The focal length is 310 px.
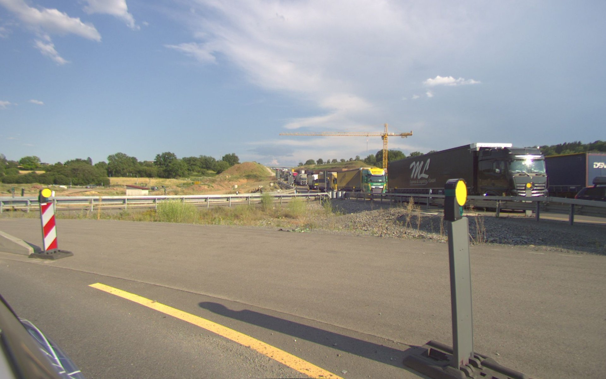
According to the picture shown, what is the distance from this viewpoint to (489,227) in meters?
10.7

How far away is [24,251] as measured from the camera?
23.2 feet

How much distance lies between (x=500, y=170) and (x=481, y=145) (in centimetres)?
276

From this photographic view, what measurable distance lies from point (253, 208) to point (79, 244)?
61.5 ft

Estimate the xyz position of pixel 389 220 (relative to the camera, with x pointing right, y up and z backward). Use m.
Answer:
(4.85, -1.68, -16.77)

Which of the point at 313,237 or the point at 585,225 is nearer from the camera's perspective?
the point at 313,237

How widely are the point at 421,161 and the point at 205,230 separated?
2076 centimetres

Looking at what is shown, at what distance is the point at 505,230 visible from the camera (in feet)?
33.7

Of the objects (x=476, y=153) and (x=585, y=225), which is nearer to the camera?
(x=585, y=225)

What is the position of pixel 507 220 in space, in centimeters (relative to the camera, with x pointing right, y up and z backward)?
(768, -114, -1152)

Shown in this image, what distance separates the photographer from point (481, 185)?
19.2m

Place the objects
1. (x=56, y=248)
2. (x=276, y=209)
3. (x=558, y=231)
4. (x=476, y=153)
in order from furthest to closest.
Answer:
(x=276, y=209) → (x=476, y=153) → (x=558, y=231) → (x=56, y=248)

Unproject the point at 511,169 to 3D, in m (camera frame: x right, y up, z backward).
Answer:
(11.66, 1.02, -17.20)

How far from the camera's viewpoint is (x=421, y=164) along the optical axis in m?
26.1

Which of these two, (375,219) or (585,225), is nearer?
(585,225)

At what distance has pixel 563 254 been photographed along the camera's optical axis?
20.0 ft

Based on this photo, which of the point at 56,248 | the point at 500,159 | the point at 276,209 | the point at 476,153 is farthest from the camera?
the point at 276,209

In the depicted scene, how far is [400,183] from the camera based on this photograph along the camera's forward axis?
30318 mm

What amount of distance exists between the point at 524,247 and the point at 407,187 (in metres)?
21.6

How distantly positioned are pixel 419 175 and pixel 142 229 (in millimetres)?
22202

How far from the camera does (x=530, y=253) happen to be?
618cm

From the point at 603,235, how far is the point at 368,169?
1267 inches

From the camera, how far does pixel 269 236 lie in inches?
353
